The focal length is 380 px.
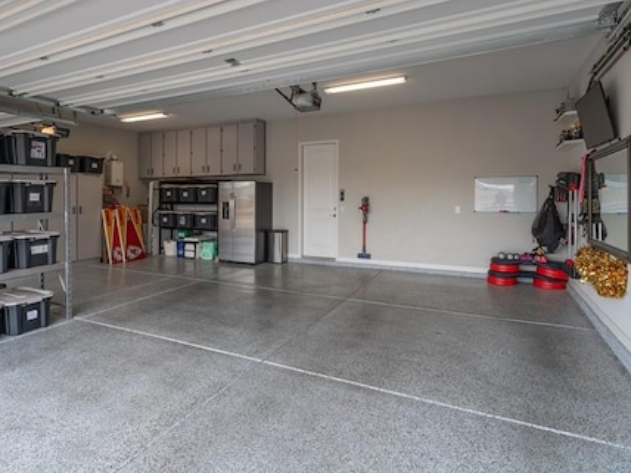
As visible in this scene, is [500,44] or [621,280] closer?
[500,44]

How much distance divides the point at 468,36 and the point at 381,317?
108 inches

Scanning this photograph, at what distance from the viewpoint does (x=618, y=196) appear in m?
3.59

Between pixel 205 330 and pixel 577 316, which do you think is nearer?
pixel 205 330

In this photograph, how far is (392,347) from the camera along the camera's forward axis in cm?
347

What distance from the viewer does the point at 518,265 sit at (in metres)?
6.11

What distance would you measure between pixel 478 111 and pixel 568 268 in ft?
8.74

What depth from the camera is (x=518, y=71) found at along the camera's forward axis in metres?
5.12

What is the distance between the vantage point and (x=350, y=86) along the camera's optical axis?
521cm

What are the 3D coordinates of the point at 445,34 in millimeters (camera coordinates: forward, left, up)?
(2746, -874, 1403)

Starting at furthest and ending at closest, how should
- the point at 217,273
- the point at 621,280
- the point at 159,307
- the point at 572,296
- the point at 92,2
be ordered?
the point at 217,273 > the point at 572,296 > the point at 159,307 > the point at 621,280 > the point at 92,2

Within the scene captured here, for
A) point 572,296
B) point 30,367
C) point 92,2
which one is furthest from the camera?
point 572,296

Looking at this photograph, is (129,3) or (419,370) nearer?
(129,3)

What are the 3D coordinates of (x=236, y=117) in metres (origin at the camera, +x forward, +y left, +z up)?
(7.20, 1.57, 2.32)

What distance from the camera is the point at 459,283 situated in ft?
20.0

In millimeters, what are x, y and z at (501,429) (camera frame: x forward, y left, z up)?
(2321, -993, -1054)

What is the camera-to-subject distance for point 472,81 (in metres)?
5.49

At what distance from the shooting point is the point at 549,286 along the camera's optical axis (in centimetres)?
581

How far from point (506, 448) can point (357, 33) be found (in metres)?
2.67

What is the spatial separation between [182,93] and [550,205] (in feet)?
17.2

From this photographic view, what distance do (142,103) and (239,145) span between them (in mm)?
3412

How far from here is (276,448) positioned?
1.98 m

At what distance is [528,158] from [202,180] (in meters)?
5.97
